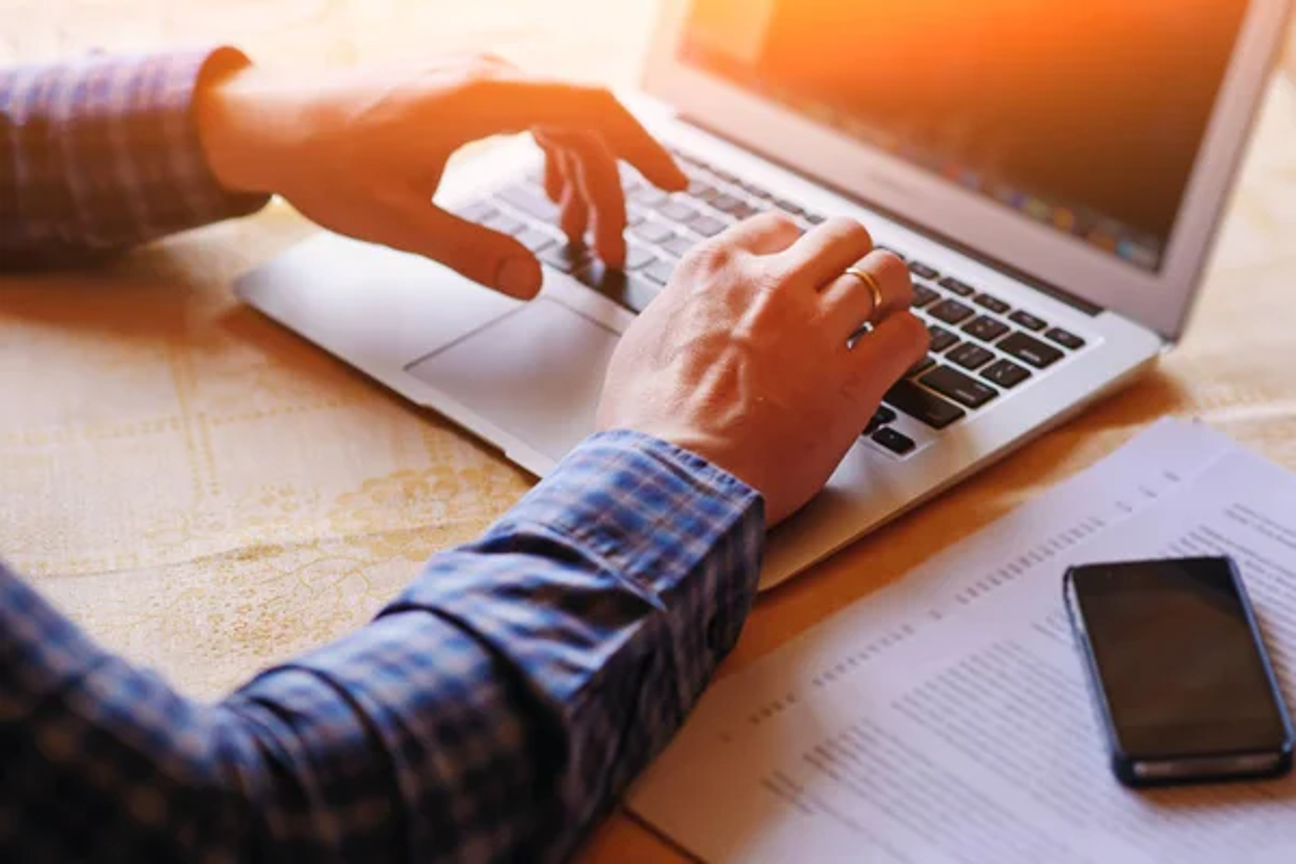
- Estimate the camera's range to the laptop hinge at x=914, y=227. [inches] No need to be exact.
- 42 inches
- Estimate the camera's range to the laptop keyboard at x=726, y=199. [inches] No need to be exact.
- 42 inches
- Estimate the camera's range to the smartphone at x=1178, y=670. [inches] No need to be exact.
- 32 inches
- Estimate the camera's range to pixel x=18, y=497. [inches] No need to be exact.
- 36 inches
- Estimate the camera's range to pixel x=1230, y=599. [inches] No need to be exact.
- 34 inches
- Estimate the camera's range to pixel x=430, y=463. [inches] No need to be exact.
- 37 inches
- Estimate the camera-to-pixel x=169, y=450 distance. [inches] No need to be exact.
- 37 inches
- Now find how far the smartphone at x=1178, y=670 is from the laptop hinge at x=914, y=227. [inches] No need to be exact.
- 12 inches
